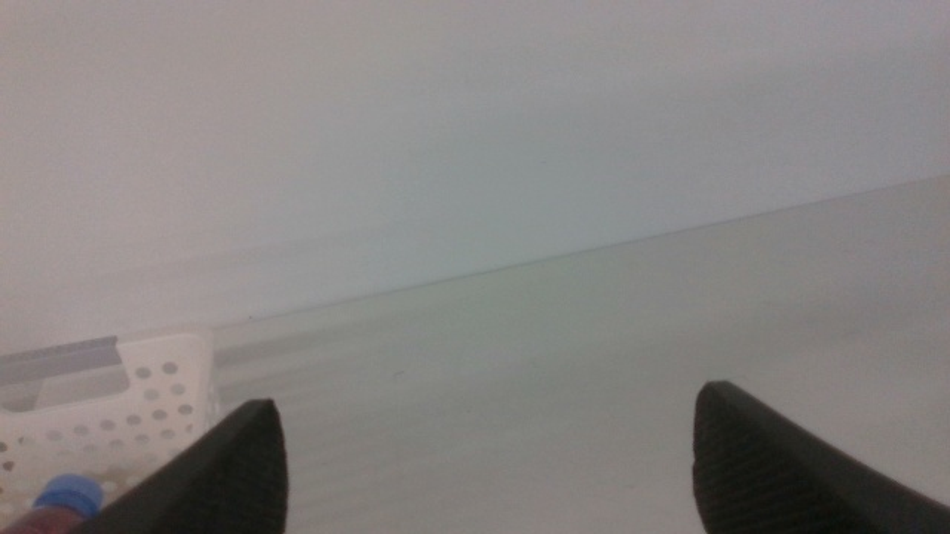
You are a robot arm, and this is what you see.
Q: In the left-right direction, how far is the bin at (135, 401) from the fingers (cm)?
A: 21.2 centimetres to the left
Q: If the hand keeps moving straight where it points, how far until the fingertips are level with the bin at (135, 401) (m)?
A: 0.258 metres
